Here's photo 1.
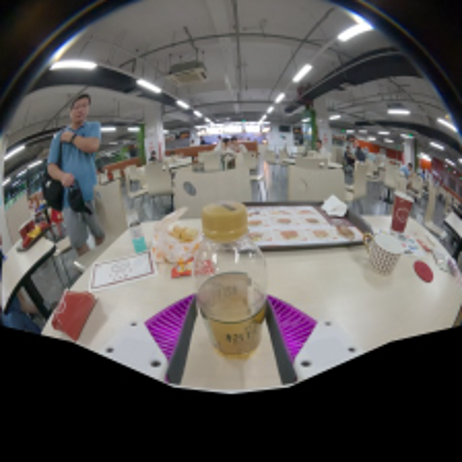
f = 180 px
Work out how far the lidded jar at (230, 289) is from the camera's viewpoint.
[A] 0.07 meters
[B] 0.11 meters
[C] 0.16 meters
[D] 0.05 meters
[B]

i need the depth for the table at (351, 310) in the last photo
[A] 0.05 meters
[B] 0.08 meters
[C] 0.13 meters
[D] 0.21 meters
[D]

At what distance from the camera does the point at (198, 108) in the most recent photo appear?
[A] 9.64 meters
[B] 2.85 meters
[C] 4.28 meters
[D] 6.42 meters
[D]

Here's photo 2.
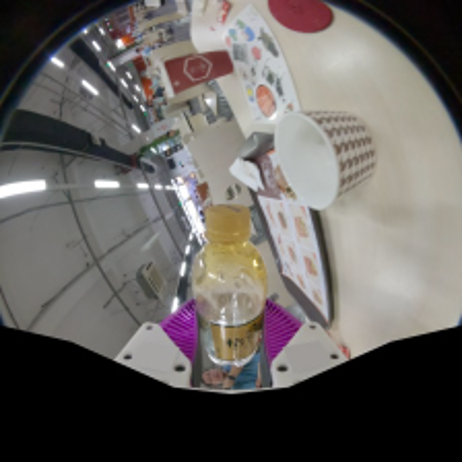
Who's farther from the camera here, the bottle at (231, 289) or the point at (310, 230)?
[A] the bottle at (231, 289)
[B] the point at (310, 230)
[B]

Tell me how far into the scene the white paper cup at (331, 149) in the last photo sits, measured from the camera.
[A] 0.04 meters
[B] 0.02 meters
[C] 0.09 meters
[C]

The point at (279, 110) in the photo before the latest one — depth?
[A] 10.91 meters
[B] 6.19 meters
[B]

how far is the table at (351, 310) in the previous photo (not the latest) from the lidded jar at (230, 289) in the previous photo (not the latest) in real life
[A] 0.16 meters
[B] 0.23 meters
[B]

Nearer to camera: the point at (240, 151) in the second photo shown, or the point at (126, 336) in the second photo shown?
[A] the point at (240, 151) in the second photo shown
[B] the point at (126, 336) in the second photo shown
[A]

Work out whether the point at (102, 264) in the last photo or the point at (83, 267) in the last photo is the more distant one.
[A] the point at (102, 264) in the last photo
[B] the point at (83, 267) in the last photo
[A]

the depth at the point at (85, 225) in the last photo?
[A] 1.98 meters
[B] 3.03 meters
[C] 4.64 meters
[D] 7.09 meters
[B]

